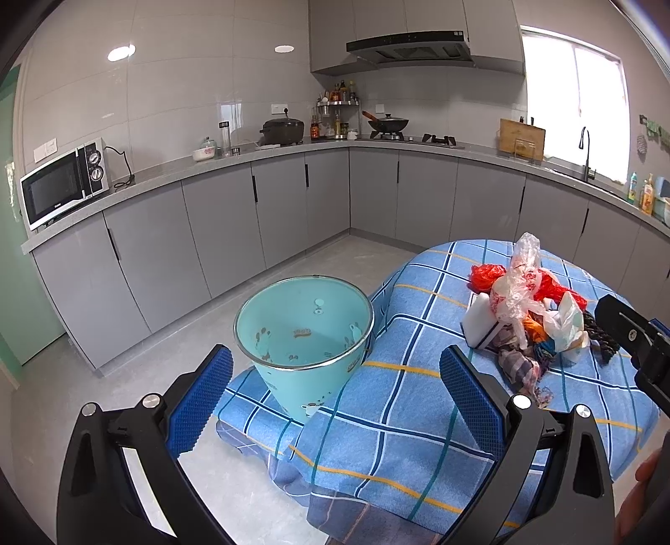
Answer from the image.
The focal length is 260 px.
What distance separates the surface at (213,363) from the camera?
0.091 m
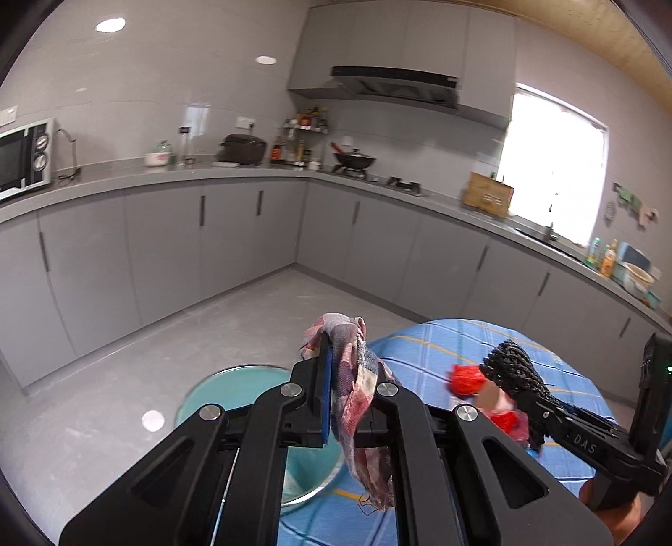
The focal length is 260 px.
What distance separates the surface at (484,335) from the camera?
0.525 m
